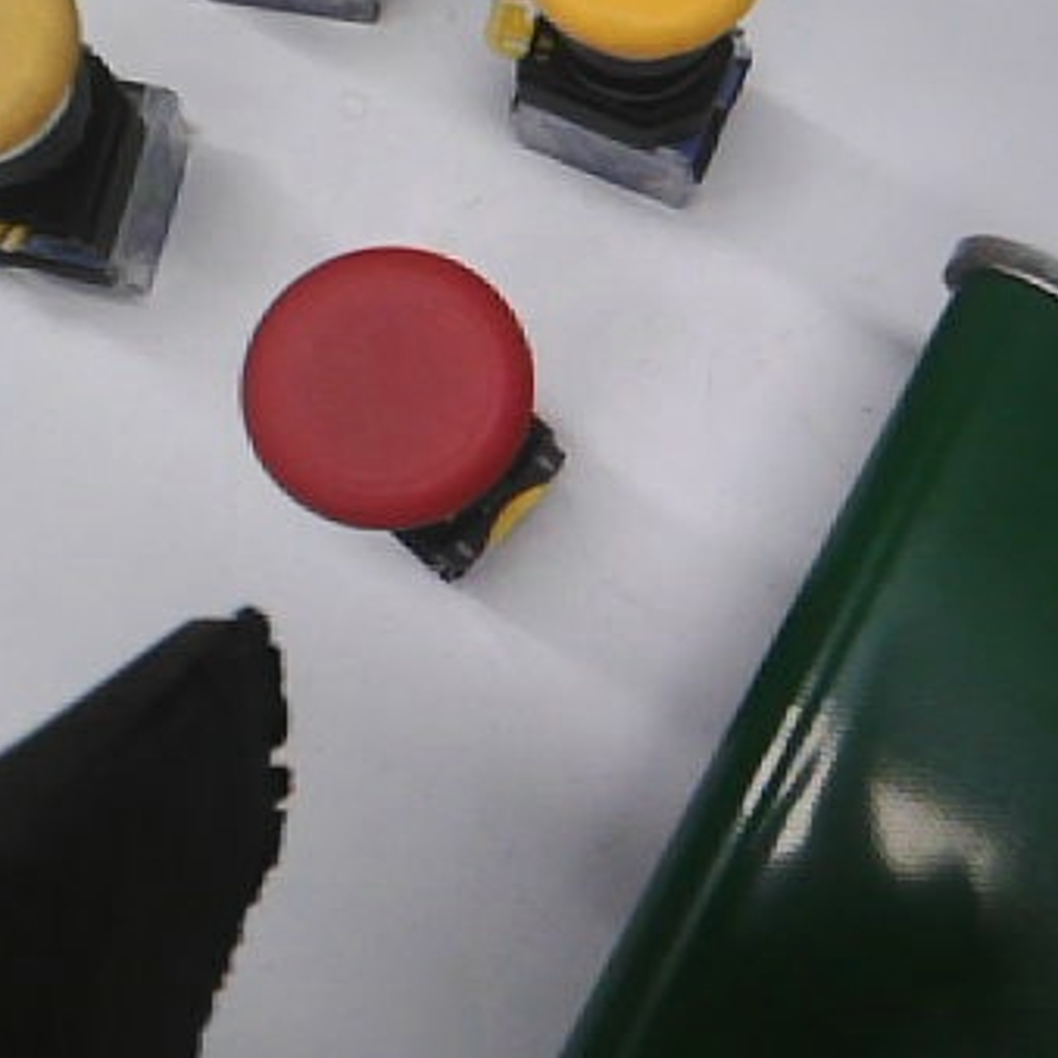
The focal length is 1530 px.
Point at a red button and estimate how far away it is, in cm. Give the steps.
Location: (388, 357)
Opposite edges: (288, 288), (489, 489)
Span in pixels = √((489 - 288)² + (489 - 288)²) = 284 px
Real span ≈ 3.8 cm
Distance = focal length × real span / span in pixels = 1530 × 3.8 / 284 = 20.5 cm
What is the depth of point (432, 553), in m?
0.234
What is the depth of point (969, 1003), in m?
0.196
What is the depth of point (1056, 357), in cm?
21.7
